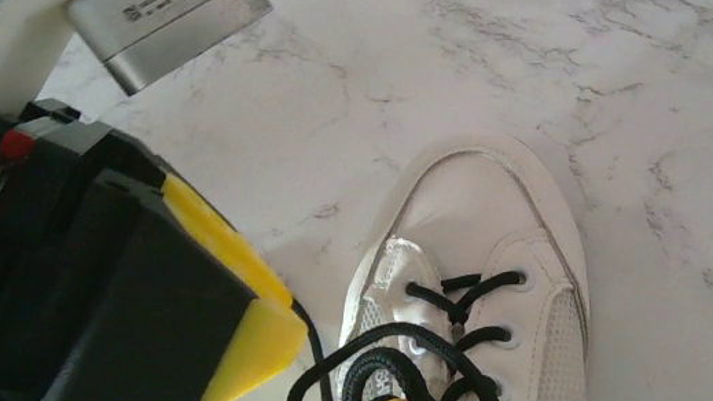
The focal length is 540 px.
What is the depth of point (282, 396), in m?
0.224
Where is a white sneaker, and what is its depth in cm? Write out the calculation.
Location: (477, 206)
Opposite edges: (378, 216), (587, 324)
Size in pixels = sqrt((587 - 378)^2 + (324 - 216)^2) = 235 px
Actual size: about 8.4 cm
Distance = focal length * actual size / size in pixels = 540 * 8.4 / 235 = 19.3 cm
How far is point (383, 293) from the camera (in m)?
0.180
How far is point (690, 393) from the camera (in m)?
0.182
